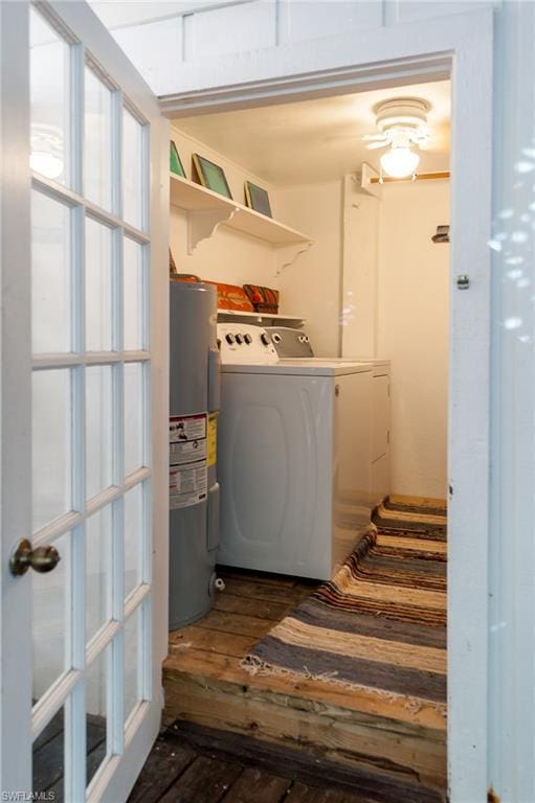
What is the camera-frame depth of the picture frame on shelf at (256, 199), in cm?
366.6
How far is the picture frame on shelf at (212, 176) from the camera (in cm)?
305.5
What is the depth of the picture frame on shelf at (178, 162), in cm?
266.8
